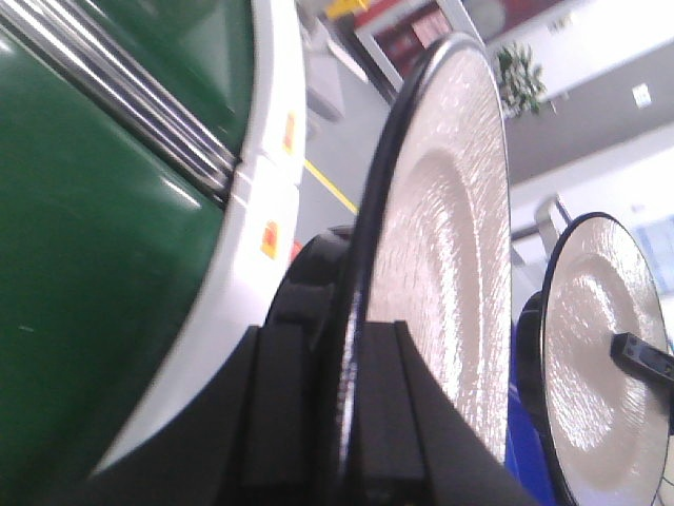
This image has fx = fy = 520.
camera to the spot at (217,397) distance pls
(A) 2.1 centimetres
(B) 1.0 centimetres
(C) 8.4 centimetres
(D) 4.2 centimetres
C
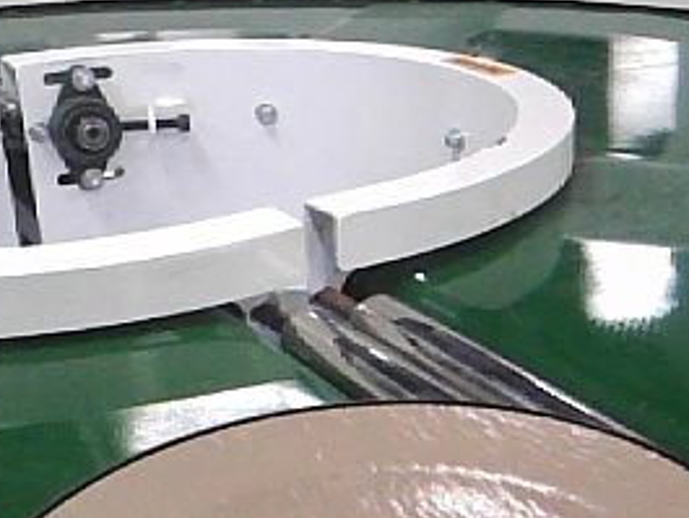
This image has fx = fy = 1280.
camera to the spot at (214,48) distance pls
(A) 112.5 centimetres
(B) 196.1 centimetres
A
